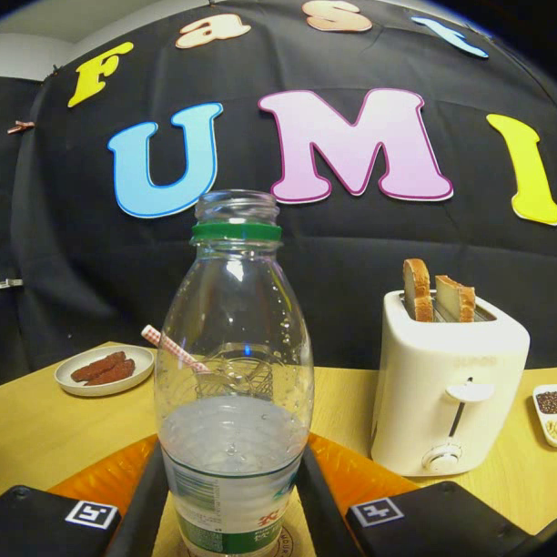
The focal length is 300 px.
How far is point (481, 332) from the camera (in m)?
0.153
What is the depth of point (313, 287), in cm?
51.7
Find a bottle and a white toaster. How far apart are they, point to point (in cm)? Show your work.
Bottle: at (232, 400), depth ≈ 9.2 cm
White toaster: at (450, 361), depth ≈ 15.5 cm
Gap in the image plane ≈ 14.1 cm
Depth gap = 15.5 − 9.2 = 6.3 cm
Distance = √(gap in the image plane² + depth gap²) = √(14.1² + 6.3²) = 15.4 cm
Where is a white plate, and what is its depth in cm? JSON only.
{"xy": [136, 352], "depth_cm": 57.9}
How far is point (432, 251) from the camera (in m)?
0.415
